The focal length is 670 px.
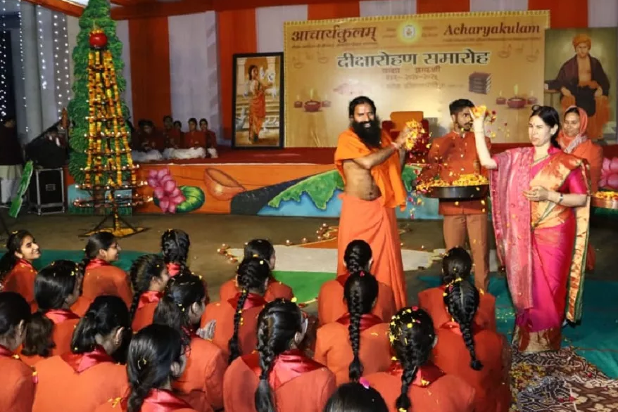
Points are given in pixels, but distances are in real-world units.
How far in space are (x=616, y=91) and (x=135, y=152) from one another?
8.06 m

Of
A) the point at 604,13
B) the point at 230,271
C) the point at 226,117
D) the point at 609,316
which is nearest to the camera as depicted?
the point at 609,316

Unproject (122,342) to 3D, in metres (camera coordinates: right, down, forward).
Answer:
(-0.72, 0.52, 2.62)

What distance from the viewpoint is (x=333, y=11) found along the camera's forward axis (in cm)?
1244

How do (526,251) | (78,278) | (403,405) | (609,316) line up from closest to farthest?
(403,405), (78,278), (526,251), (609,316)

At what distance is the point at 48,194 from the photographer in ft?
33.9

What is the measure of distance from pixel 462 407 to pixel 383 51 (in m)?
10.7

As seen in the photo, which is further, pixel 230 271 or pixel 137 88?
pixel 137 88

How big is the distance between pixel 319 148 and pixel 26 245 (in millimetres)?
8634

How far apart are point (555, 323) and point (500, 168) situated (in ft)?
3.39

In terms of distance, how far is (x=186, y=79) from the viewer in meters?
13.5

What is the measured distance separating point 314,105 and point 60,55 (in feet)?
18.7

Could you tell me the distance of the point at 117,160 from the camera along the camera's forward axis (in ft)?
27.3

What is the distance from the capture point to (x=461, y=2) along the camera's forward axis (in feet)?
38.2

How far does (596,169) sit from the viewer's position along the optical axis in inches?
224

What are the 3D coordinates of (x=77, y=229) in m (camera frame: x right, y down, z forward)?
(-3.09, 0.31, 9.03)

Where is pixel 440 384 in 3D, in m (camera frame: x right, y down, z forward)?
(0.41, 0.56, 2.10)

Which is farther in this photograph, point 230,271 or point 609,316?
point 230,271

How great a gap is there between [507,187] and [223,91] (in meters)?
9.93

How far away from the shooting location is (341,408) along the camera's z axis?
1.68m

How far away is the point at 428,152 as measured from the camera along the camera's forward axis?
5.45m

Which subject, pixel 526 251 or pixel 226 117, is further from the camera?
pixel 226 117

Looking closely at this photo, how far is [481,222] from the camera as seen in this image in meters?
5.04
